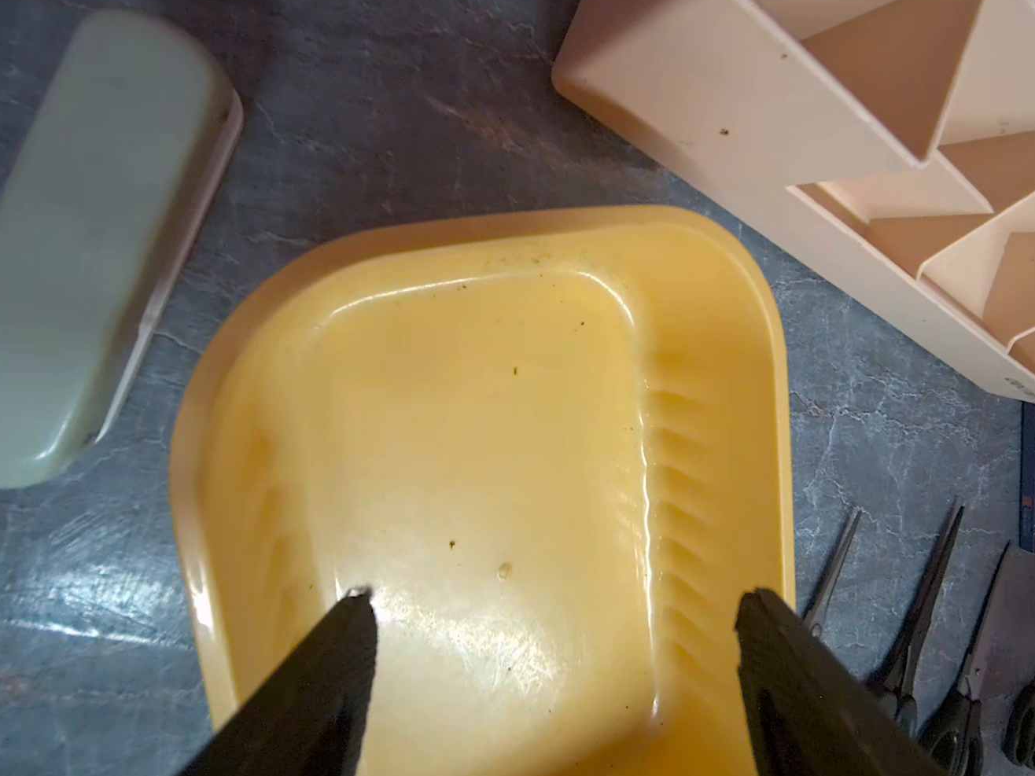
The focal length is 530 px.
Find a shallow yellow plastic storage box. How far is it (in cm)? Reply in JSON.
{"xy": [480, 425], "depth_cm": 19.7}
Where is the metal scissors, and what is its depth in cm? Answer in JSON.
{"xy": [952, 730], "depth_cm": 33.7}
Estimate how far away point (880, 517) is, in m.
0.301
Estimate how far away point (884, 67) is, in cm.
16.6
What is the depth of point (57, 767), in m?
0.154
